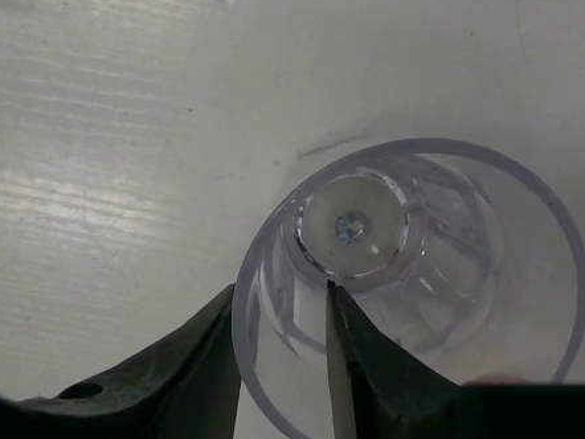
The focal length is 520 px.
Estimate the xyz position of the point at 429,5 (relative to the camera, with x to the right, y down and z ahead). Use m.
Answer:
(0.049, -0.076, 0.185)

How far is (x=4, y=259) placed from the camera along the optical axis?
20.0 cm

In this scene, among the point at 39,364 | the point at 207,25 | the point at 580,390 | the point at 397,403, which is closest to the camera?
the point at 580,390

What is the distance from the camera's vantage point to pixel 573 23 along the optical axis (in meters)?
0.190

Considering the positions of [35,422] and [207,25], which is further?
[207,25]

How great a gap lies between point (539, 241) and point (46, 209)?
7.64 inches

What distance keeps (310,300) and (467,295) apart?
0.216 ft

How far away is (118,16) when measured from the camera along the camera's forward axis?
0.181 meters

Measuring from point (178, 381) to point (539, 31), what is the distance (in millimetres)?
180

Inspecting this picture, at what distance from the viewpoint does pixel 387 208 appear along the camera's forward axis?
0.202m

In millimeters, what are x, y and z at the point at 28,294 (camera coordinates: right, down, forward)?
(-104, 29, 204)

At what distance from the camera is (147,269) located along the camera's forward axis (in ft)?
0.671

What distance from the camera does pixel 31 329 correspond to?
0.208 meters

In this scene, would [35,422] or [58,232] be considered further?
[58,232]

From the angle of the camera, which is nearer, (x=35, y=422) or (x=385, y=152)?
(x=35, y=422)

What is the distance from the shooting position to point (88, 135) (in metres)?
0.190

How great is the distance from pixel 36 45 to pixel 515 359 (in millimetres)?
227

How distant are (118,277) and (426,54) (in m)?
0.144

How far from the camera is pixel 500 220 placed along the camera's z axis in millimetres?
206

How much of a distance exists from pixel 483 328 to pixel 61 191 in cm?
17.9

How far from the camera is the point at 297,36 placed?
18.6 centimetres

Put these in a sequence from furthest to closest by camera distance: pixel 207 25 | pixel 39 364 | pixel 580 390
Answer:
pixel 39 364 > pixel 207 25 > pixel 580 390

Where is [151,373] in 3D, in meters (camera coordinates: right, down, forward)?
(-0.023, 0.025, 0.085)
